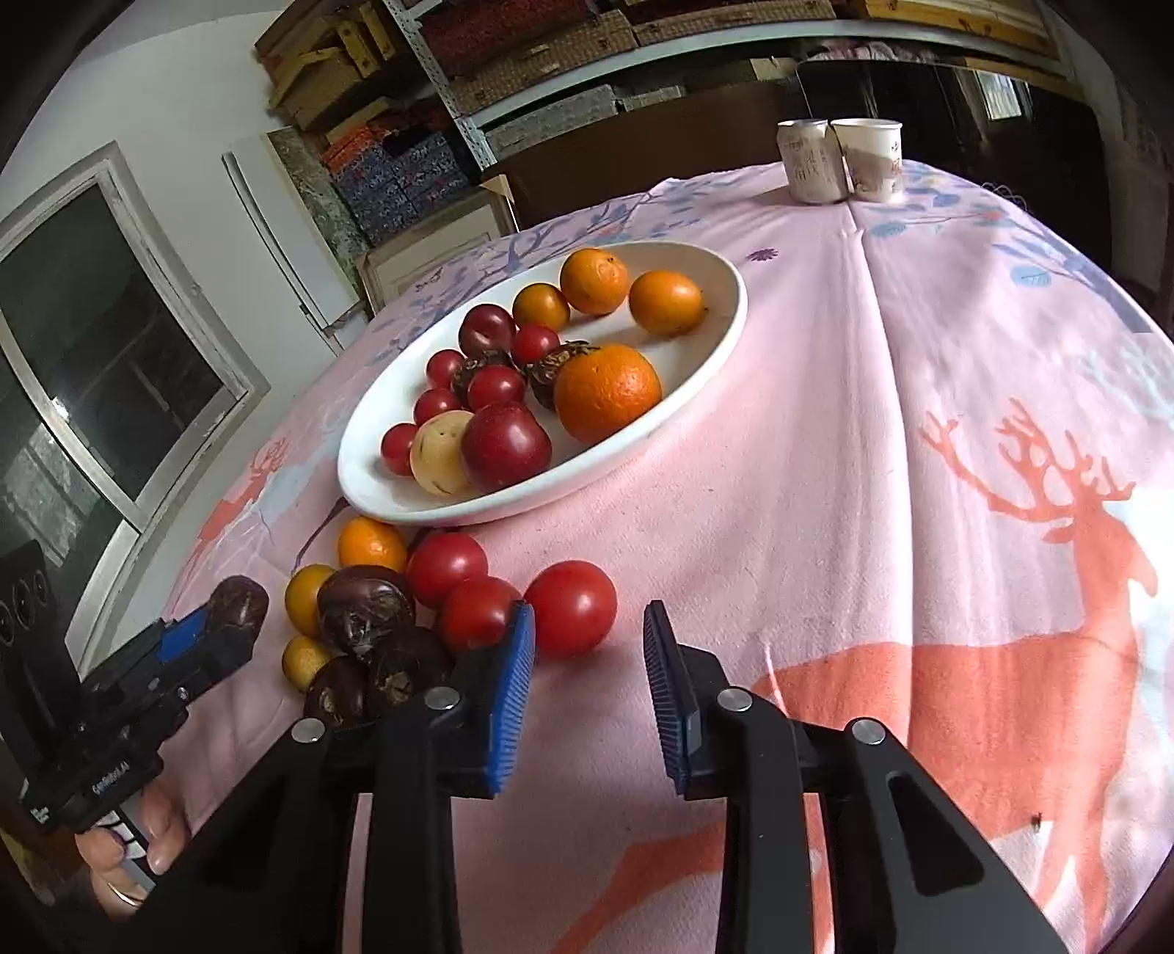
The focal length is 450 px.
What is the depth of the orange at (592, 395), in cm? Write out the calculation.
True span ~ 4.3 cm
Endpoints: (559, 418), (647, 360)
Span in pixels = sqrt((647 - 559)**2 + (418 - 360)**2) = 105 px
Distance from the camera = focal length * true span / span in pixels = 450 * 4.3 / 105 = 18.4 cm
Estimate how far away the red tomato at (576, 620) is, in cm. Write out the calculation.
True span ~ 2.9 cm
Endpoints: (562, 562), (585, 652)
Span in pixels = sqrt((585 - 562)**2 + (652 - 562)**2) = 93 px
Distance from the camera = focal length * true span / span in pixels = 450 * 2.9 / 93 = 14.0 cm
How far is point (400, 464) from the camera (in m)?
0.233
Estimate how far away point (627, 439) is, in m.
0.155
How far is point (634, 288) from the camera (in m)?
0.229
